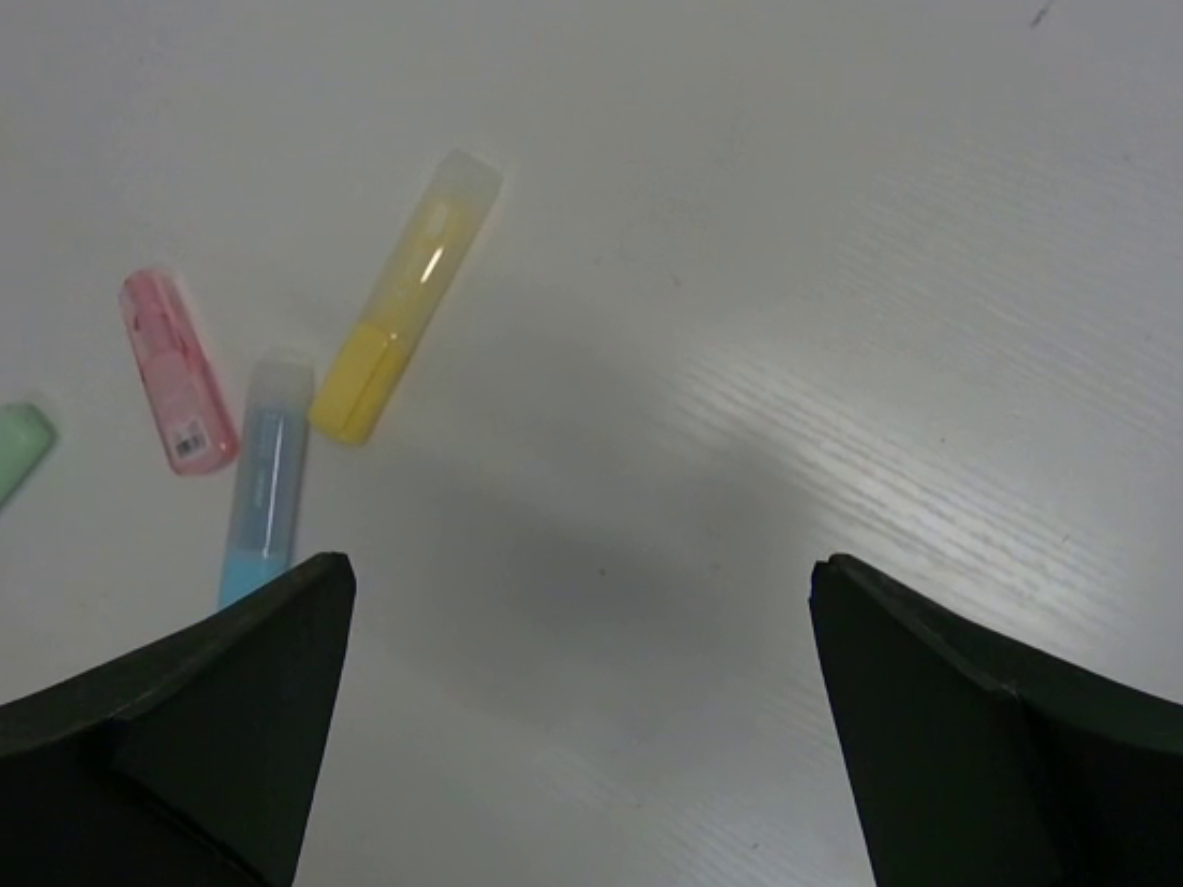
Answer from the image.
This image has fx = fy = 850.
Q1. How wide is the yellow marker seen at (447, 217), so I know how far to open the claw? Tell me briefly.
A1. My estimate is 23 millimetres.

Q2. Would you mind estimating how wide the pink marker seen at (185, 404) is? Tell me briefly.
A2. 26 millimetres, roughly.

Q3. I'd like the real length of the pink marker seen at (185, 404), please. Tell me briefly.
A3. It's 85 millimetres long.

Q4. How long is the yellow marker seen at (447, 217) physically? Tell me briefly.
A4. Around 115 millimetres, longest side.

